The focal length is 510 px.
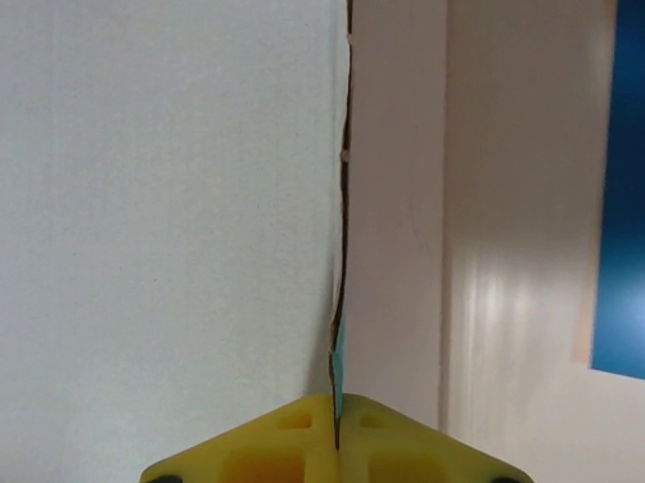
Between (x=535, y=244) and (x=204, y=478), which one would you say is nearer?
(x=204, y=478)

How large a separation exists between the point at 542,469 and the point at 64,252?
499 mm

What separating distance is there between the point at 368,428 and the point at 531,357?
46.5 cm

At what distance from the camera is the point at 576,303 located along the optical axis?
46.0 centimetres

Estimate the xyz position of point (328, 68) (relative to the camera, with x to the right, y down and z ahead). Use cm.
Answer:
(0.4, -10.6, 30.9)

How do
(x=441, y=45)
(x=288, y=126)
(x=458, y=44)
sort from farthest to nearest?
(x=458, y=44)
(x=441, y=45)
(x=288, y=126)

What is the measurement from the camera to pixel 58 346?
0.19 meters

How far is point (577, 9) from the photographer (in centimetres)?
42.5

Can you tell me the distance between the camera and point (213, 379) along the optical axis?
0.25 m

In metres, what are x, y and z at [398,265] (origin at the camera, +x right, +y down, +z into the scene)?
(0.062, 0.019, 0.406)

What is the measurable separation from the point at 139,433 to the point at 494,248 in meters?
0.38

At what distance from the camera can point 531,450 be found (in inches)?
19.87

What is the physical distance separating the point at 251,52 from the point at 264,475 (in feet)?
0.74

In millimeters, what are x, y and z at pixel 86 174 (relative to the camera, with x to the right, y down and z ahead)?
(-89, -26, 191)

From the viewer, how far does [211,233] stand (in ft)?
0.80

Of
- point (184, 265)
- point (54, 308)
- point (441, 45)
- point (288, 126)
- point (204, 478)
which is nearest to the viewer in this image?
point (204, 478)

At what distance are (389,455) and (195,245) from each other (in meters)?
0.18

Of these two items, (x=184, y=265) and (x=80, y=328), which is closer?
(x=80, y=328)

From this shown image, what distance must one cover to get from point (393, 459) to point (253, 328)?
8.12 inches

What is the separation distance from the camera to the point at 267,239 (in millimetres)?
278

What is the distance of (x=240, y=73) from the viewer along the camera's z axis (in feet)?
0.82

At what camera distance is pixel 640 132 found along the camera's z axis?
0.41 m
